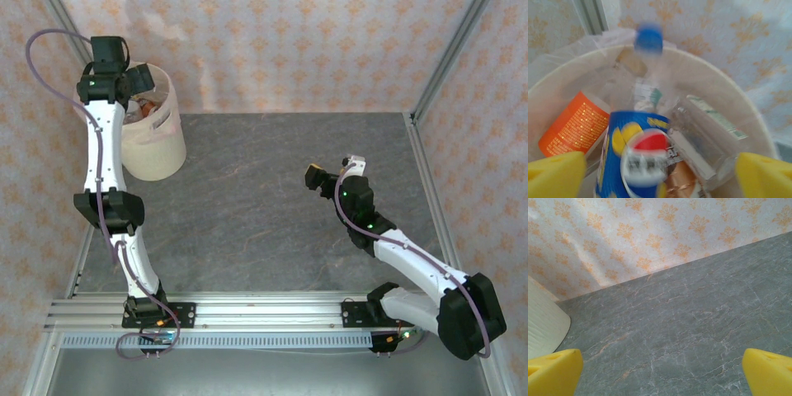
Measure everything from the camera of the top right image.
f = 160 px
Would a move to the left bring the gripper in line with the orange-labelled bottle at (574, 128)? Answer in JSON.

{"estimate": true}

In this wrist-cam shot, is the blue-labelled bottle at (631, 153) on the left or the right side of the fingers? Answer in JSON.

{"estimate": "left"}

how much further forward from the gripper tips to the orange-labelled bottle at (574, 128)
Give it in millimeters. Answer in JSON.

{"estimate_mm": 75}

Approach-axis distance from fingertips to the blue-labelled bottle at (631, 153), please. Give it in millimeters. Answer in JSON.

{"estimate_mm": 20}

